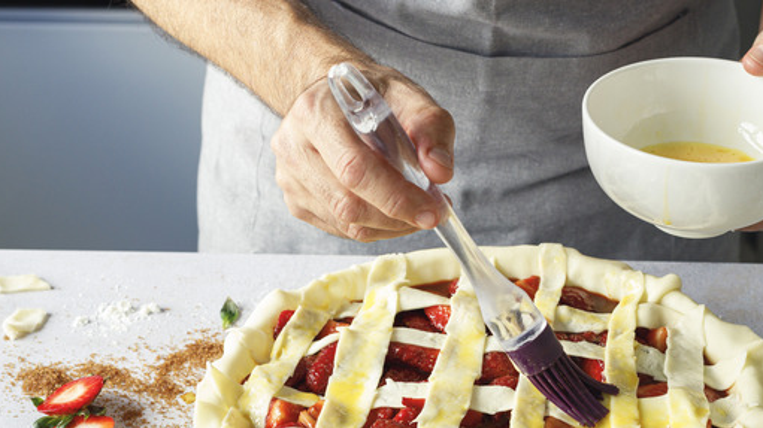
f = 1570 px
Of the pair the pastry brush and point (669, 12), the one farther out is point (669, 12).
The white ceramic bowl is at a depth of 76.8 centimetres.
The distance from the camera to point (583, 35) is 90.1 centimetres.
Point (698, 20) is at a depth of 95.0 centimetres.
